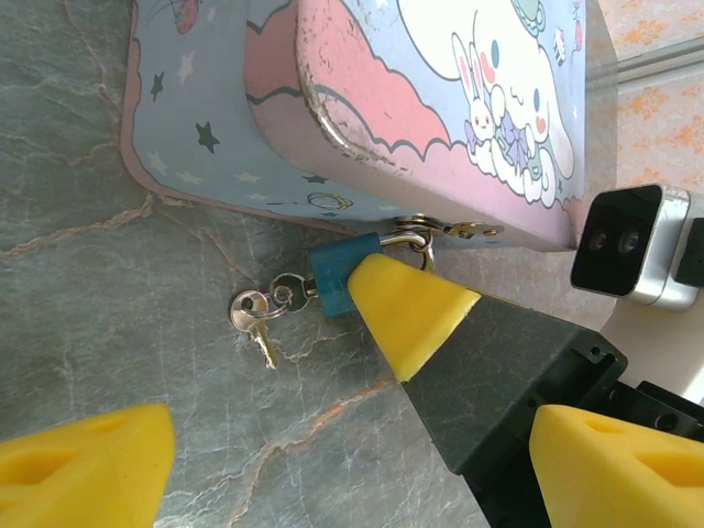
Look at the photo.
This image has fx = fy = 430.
If the gripper wants to steer clear of the cartoon tin near (440, 99), which way should it move laterally? Left.
Look at the cartoon tin near (440, 99): is the padlock to its left or its right in the photo? Left.
Along the horizontal axis, is the key right of the end effector? Write 1 for yes and 0 for no. 0
Would getting the key to the cartoon tin near (440, 99) involve moving it closer to the camera or farther from the camera? Closer.
Using the cartoon tin near (440, 99) as the origin, is the key up or down along the image's vertical axis? Down.
